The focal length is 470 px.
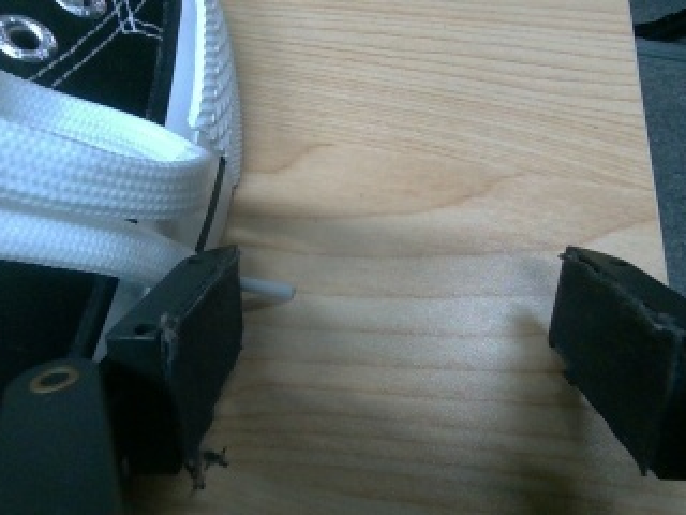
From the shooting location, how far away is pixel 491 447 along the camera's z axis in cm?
9.5

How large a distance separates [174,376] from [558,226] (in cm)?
10.0

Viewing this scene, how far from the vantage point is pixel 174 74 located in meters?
0.102

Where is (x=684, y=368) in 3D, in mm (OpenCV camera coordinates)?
(46, 15, 62)

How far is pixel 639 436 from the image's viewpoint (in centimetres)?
6.8

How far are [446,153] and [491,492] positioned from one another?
0.086 meters

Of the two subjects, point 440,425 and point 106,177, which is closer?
point 106,177

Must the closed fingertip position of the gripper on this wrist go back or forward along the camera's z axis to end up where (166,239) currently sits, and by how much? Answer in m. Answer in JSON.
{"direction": "back", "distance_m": 0.032}

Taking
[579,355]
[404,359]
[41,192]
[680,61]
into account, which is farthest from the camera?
[680,61]

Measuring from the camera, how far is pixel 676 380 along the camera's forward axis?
0.062 metres

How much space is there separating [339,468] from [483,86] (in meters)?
0.116

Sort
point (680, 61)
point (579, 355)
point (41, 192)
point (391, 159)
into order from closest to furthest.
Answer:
point (41, 192)
point (579, 355)
point (391, 159)
point (680, 61)

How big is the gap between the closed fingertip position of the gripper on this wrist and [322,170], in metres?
0.038

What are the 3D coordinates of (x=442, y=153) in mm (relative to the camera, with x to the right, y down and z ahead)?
(28, -29, 131)

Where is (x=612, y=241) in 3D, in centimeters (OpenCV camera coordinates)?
(6.9, -0.4, 11.7)

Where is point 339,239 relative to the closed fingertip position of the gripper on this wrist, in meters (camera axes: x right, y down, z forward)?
(-0.012, -0.011, 0.007)

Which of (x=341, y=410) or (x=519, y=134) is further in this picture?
(x=519, y=134)

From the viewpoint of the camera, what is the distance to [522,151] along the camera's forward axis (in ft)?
0.429

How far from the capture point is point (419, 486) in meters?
0.092

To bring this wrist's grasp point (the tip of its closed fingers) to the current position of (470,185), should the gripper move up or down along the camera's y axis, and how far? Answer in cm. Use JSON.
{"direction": "up", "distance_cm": 2.6}

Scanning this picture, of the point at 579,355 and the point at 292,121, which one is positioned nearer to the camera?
the point at 579,355

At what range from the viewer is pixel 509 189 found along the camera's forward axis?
12.5 cm

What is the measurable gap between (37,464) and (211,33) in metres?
0.102

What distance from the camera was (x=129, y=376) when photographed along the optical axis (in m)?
0.062

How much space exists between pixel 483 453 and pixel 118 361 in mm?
72

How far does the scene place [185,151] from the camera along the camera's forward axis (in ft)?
0.265

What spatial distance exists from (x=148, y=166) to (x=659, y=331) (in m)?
0.077
